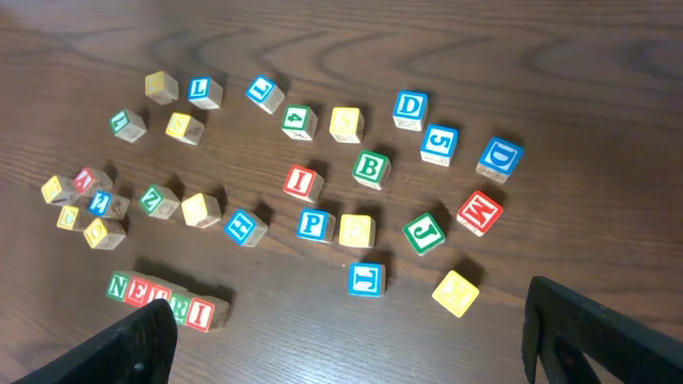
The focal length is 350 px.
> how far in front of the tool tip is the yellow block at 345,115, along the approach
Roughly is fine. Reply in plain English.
Roughly 307mm.
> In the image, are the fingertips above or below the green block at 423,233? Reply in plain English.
In the image, the fingertips are below the green block at 423,233.
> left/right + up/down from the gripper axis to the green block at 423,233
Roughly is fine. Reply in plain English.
In the gripper's frame, pointing the fingers straight at the green block at 423,233 calls for a shift of 79mm right and 101mm down.
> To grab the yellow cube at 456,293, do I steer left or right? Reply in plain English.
For the yellow cube at 456,293, it's right.
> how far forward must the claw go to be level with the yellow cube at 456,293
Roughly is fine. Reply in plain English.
Estimated 170mm.
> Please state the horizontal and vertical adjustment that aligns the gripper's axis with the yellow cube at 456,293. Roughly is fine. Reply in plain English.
It's 104mm right and 139mm down in the gripper's frame.
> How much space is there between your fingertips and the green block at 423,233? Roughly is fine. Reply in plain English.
approx 245mm
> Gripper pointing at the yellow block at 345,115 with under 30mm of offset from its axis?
yes
